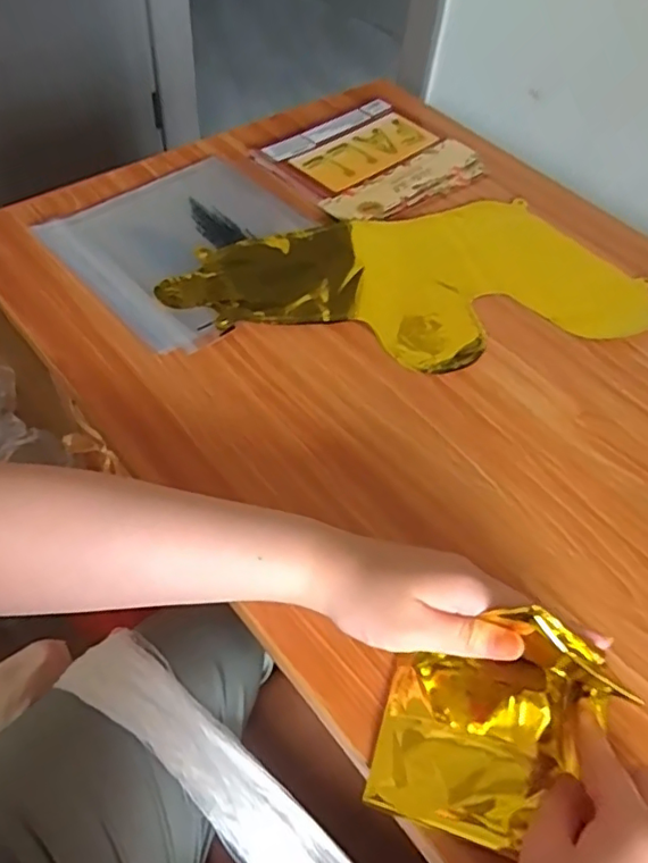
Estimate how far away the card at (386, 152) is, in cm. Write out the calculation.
Edge pixels: (261, 149), (482, 170)
Physical span ≈ 24.0 cm
Span in the image = √((482 − 261)² + (170 − 149)²) = 222 px
Focal length ≈ 640 px
Depth = focal length × physical span ÷ span in the image = 640 × 24.0 ÷ 222 = 69.2 cm
